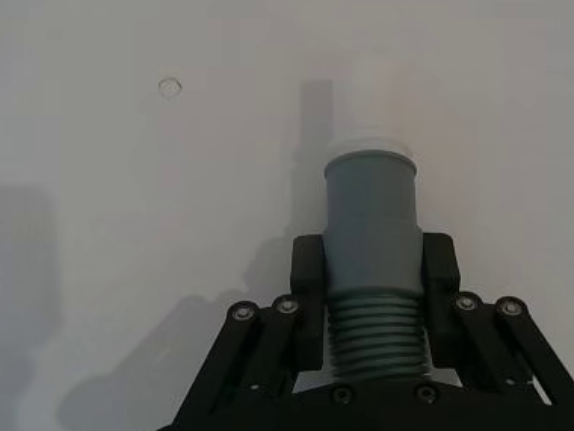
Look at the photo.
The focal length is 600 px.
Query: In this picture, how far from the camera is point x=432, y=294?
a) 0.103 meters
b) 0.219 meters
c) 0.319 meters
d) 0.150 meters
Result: d
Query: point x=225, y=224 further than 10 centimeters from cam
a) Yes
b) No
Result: a
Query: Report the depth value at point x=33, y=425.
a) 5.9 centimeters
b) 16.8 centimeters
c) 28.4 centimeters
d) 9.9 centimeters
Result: b
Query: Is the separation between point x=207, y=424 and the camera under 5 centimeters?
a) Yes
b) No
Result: b
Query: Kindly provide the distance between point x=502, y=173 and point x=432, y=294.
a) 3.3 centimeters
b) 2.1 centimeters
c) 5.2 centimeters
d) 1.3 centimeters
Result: c
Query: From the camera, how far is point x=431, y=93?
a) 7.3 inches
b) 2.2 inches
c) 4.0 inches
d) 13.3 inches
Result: a
